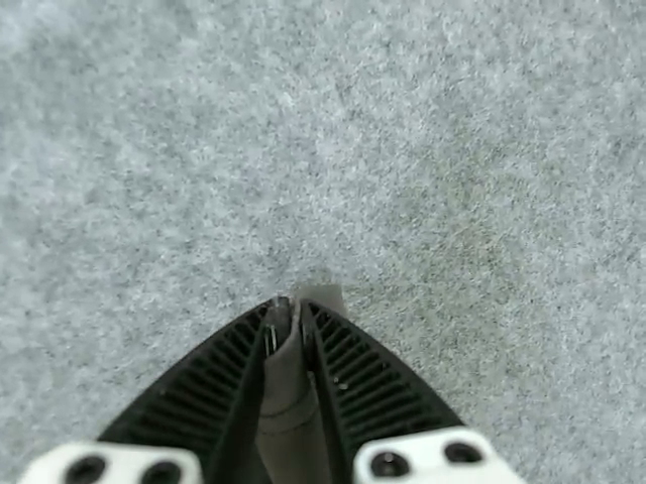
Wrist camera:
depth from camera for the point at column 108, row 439 7.8 cm
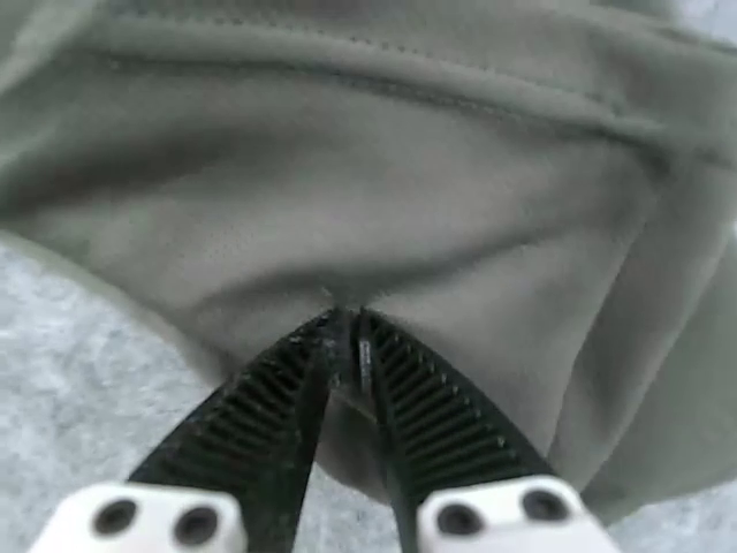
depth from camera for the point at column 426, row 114 10.7 cm
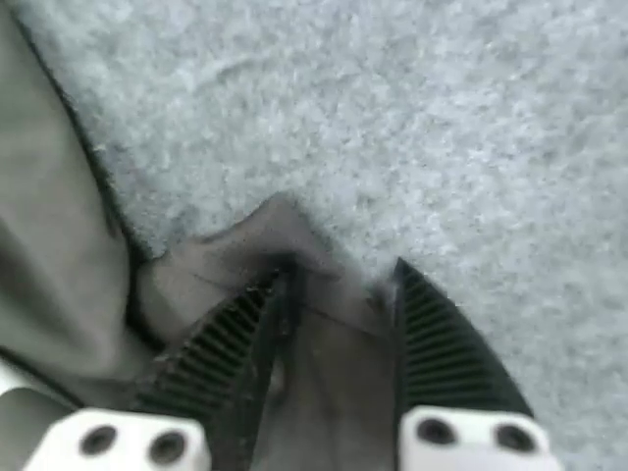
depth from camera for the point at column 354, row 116 10.9 cm
